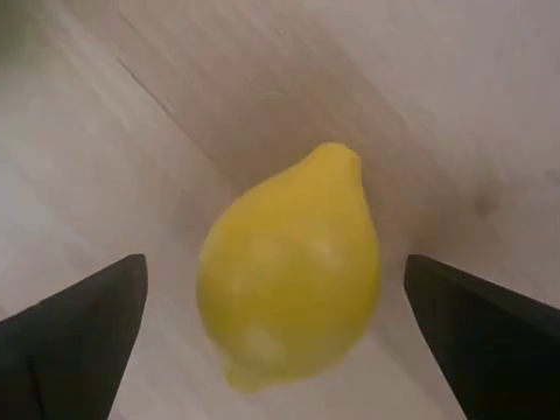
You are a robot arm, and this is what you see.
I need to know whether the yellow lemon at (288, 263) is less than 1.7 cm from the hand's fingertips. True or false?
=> false
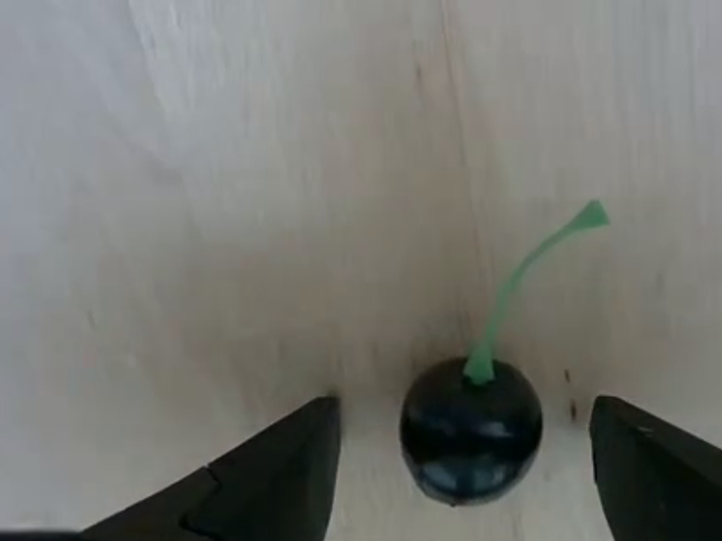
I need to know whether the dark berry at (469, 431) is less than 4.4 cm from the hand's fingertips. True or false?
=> true
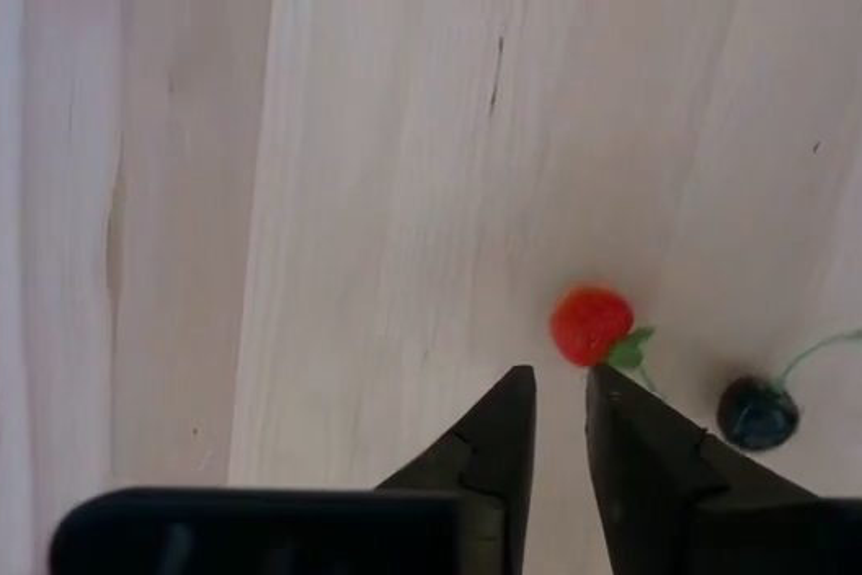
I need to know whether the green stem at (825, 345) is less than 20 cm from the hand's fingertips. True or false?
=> true
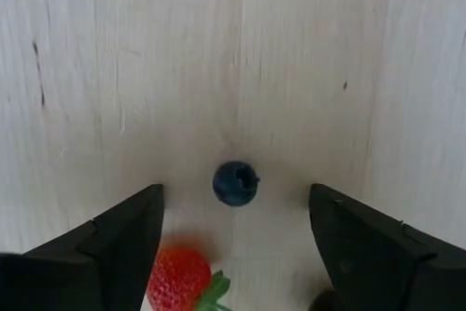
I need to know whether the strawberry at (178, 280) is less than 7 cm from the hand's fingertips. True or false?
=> true
